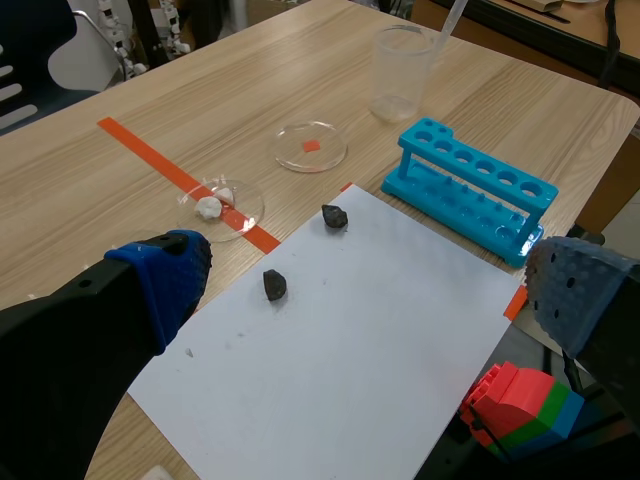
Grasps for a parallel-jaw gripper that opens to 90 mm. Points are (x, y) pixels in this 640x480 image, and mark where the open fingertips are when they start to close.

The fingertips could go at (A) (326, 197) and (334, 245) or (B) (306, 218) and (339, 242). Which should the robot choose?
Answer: A

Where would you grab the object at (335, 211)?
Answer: [[329, 242], [335, 201]]

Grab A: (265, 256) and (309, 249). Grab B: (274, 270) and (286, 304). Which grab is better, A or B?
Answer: B

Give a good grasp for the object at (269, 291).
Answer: [[253, 294], [296, 283]]

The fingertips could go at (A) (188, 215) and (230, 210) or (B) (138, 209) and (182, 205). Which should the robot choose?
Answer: A

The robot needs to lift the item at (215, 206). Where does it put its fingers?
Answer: [[186, 218], [232, 206]]

